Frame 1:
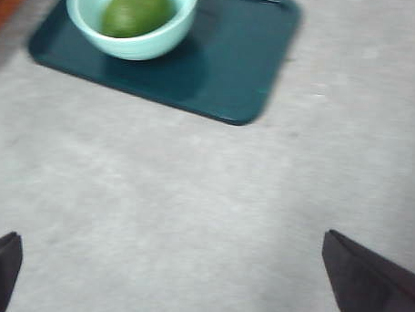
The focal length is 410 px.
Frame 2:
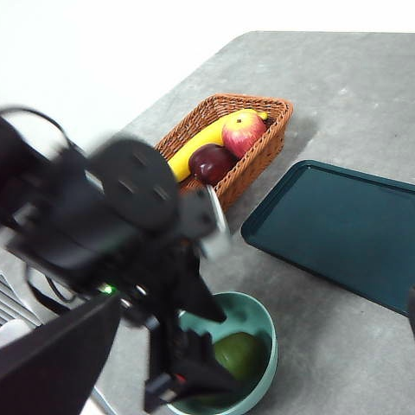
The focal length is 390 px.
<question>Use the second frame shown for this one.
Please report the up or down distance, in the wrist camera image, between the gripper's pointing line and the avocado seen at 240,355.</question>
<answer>Around 18.9 cm down, I think.</answer>
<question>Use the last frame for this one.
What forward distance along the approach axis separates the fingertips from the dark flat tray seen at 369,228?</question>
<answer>That'd be 32.0 cm.</answer>
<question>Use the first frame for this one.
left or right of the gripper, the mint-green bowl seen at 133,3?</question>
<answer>Left!</answer>
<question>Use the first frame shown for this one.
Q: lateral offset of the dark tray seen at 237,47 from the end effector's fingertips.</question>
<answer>Just about 6.7 cm right.</answer>
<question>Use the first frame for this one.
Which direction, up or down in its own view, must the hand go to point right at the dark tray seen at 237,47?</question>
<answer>Up, in the image.</answer>
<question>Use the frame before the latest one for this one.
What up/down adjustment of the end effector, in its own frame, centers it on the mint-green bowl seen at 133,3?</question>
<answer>Nudge it 5.7 cm up.</answer>
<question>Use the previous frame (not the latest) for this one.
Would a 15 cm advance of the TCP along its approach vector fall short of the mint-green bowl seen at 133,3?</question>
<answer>Yes.</answer>
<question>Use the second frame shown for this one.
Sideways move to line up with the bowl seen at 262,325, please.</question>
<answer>Approximately 0.2 cm left.</answer>
